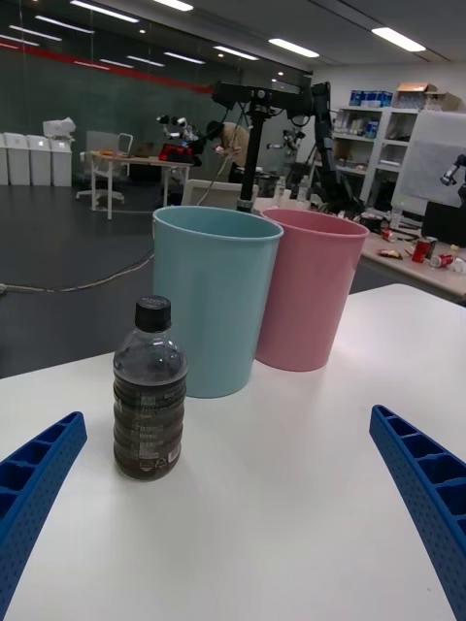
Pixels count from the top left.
depth from camera for the point at (49, 259) 126.5 inches from the camera.
How much larger is the depth of the point at (222, 345) than that of the point at (126, 407)? Something like 5.3 inches.
depth check: the point at (87, 599) vs the point at (226, 61), which is farther the point at (226, 61)
Tell me how far into the scene the point at (350, 595) sits, measured from the camera. That's 11.5 inches.
Is the separation between the point at (224, 299) and the camera under 40 inches? Yep.
